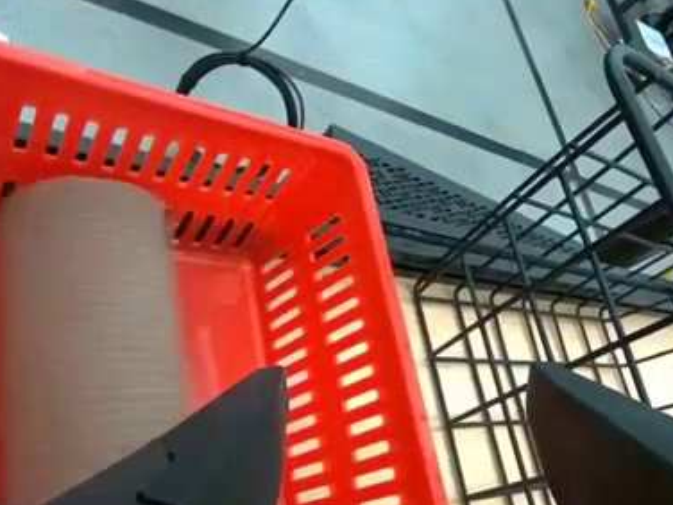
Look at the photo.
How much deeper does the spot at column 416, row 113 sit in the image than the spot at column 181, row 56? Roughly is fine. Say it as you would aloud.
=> Forty-nine centimetres.
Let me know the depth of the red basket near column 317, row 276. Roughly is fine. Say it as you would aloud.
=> Eighteen centimetres.
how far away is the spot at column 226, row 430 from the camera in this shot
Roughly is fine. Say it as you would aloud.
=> Eight centimetres.
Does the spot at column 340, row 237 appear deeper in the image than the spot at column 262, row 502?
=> Yes.
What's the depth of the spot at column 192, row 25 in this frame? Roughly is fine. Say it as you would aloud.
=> One hundred forty-seven centimetres.
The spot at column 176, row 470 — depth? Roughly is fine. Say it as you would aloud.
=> Seven centimetres.
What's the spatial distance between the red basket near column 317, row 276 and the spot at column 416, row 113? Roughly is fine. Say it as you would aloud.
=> One hundred seventy-nine centimetres.
